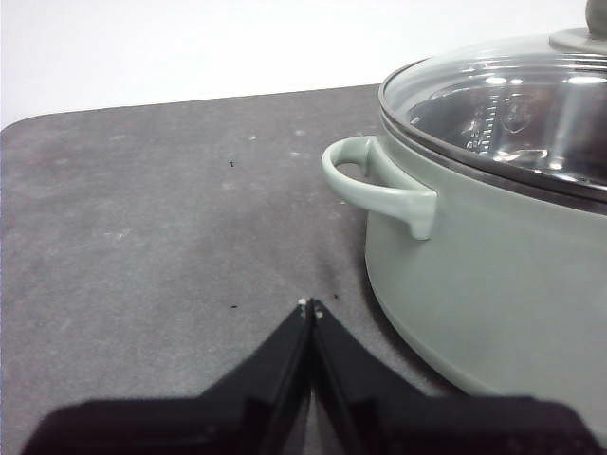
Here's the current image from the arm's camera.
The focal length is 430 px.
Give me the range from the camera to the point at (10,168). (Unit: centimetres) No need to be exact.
52 cm
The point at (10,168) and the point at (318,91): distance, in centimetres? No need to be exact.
47 cm
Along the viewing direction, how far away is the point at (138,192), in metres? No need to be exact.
0.46 m
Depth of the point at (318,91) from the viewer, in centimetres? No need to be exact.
74 cm
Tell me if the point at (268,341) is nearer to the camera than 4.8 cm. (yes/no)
no
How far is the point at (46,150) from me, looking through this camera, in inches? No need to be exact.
22 in
